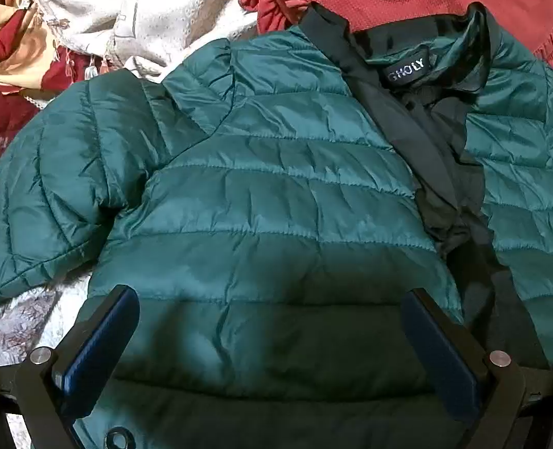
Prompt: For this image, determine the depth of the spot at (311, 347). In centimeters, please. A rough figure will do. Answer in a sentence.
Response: The spot at (311, 347) appears at a camera distance of 14 centimetres.

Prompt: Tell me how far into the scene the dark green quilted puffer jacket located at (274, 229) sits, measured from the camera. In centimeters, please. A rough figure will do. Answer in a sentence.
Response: From the lens, the dark green quilted puffer jacket located at (274, 229) is about 19 centimetres away.

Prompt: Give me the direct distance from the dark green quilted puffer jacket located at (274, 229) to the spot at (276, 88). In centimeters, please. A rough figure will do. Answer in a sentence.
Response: As the crow flies, the dark green quilted puffer jacket located at (274, 229) to the spot at (276, 88) is 15 centimetres.

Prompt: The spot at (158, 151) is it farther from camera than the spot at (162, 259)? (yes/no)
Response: yes

